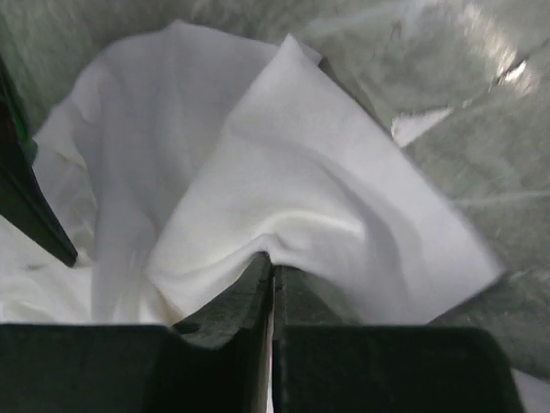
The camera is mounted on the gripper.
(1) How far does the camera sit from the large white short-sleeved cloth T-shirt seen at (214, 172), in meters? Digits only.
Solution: 0.170
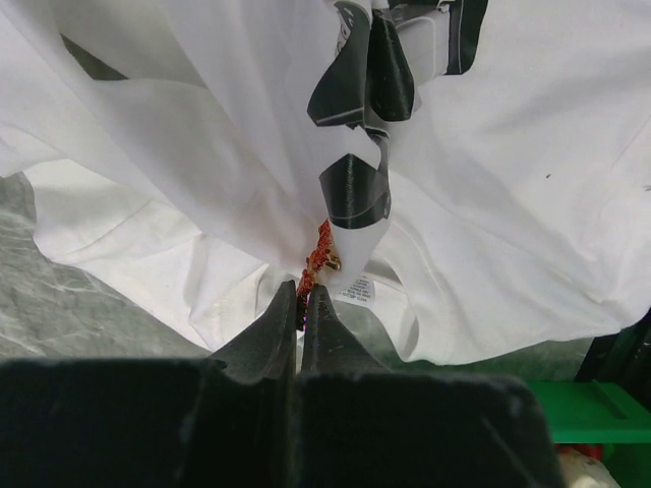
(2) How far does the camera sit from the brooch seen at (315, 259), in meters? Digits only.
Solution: 0.151
